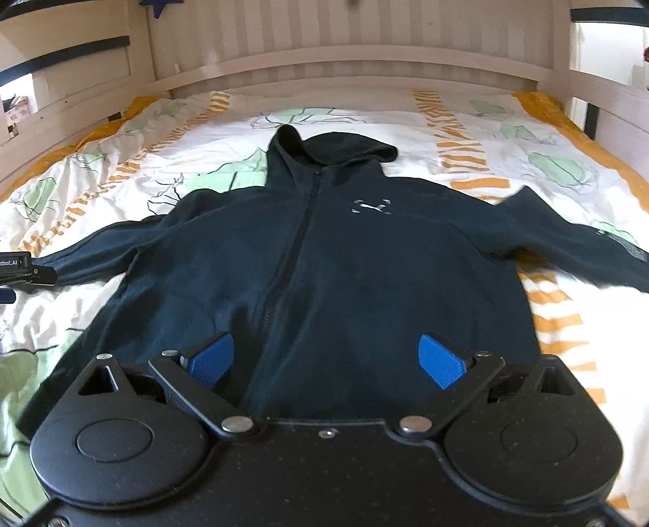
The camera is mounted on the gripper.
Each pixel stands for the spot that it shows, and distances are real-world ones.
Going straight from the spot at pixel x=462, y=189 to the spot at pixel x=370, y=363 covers 34.0 centimetres.
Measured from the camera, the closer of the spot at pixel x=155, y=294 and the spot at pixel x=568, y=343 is the spot at pixel x=568, y=343.
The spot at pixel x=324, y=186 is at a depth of 44.3 centimetres.
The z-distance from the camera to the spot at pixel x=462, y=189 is 42.9 centimetres.
